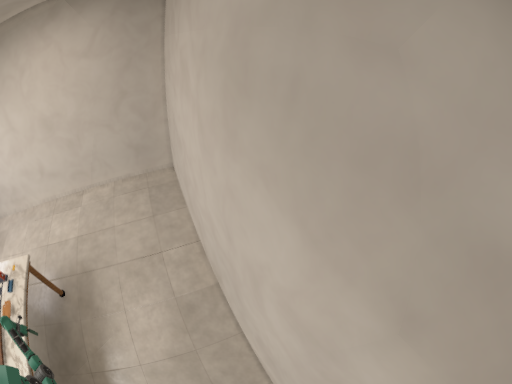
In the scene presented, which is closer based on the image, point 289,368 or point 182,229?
point 289,368

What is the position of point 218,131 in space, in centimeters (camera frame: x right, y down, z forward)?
(-16.1, -25.9, 86.8)

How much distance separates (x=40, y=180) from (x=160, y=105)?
7.962 ft

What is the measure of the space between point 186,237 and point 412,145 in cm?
257.2

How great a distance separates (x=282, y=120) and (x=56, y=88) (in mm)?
3106

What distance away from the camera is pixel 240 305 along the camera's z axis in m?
1.430

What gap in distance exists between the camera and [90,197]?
2.656m

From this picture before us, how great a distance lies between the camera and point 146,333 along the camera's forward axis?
1.552m

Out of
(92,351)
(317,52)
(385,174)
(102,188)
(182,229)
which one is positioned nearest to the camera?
(385,174)

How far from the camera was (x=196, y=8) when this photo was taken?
0.777m

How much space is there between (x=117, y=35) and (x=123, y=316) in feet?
10.551

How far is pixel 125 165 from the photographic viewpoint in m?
2.937

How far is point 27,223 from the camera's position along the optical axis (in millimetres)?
1986

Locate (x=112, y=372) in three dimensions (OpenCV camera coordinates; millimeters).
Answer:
(-1377, 1732, 1142)

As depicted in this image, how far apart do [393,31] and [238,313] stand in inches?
76.95

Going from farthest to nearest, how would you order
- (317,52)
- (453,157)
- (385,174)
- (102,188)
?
(102,188)
(317,52)
(385,174)
(453,157)

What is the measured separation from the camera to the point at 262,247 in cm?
74.7

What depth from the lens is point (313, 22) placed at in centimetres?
28.2

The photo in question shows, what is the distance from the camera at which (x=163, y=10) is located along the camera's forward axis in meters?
1.735

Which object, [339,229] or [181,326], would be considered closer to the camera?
[339,229]

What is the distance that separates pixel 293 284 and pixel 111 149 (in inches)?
126.66

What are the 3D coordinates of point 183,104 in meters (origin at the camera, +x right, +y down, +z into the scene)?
(-0.564, -0.681, 1.477)
